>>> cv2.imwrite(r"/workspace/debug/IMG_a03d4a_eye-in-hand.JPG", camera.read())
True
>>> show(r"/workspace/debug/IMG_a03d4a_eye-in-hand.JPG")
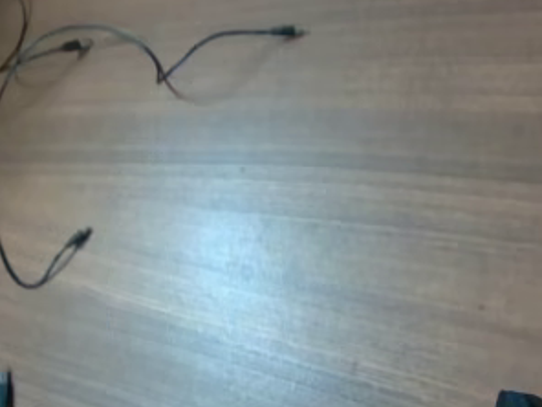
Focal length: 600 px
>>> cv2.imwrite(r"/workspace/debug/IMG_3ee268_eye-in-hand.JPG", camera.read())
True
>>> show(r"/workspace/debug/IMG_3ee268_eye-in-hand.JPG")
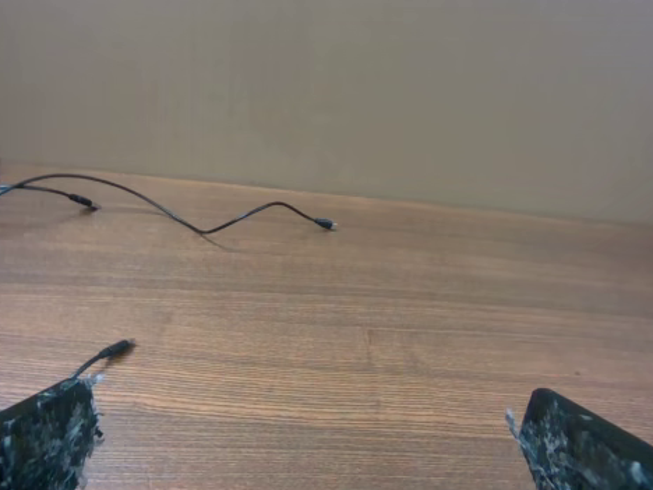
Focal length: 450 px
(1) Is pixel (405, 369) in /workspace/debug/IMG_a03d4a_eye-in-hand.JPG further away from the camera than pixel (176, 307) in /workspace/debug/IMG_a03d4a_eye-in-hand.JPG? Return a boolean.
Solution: false
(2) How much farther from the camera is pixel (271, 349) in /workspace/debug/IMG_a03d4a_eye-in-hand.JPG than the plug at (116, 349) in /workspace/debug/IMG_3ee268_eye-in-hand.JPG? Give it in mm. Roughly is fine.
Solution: 116
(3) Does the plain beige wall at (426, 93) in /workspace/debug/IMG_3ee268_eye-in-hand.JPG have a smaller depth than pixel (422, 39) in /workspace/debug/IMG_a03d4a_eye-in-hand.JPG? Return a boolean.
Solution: false
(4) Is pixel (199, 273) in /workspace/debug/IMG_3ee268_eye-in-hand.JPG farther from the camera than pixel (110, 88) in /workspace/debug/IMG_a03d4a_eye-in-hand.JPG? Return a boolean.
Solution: false
